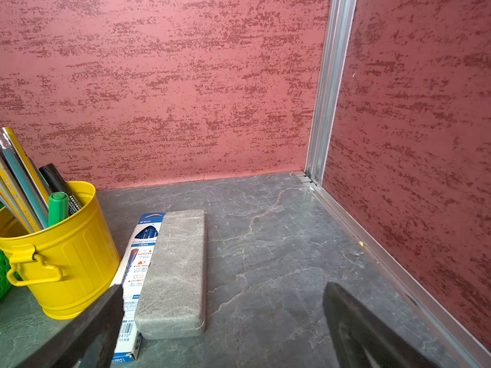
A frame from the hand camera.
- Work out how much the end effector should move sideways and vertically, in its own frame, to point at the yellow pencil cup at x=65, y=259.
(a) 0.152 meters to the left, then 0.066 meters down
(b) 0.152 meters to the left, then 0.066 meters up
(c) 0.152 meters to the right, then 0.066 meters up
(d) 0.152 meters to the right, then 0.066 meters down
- a
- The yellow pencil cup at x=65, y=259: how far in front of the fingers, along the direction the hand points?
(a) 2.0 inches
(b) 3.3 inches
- b
